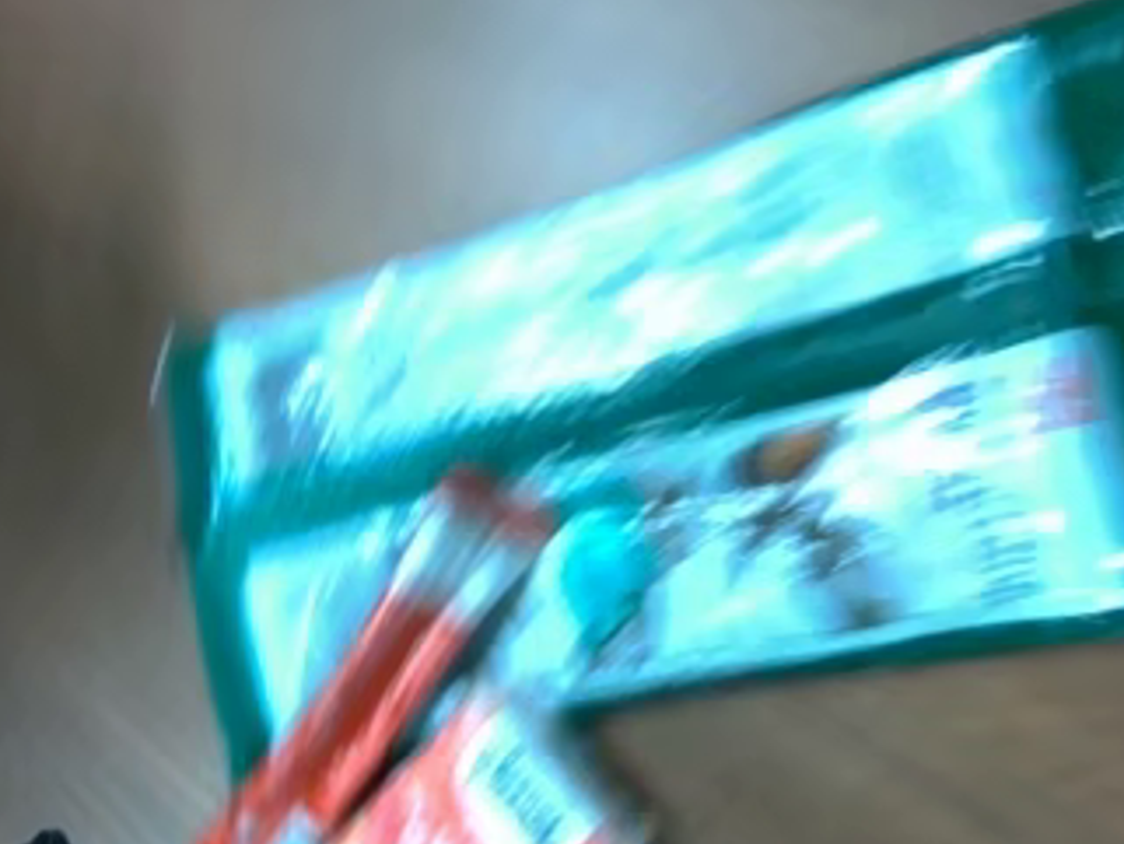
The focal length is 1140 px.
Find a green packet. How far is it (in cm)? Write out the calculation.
Location: (912, 379)
Edges: (735, 141), (817, 667)
Apparent size = √((817 − 735)² + (667 − 141)²) = 532 px
True size ≈ 13.2 cm
Depth = focal length × true size ÷ apparent size = 1140 × 13.2 ÷ 532 = 28.3 cm
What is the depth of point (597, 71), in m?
0.32
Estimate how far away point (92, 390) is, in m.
0.39
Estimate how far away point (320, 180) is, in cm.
35.6
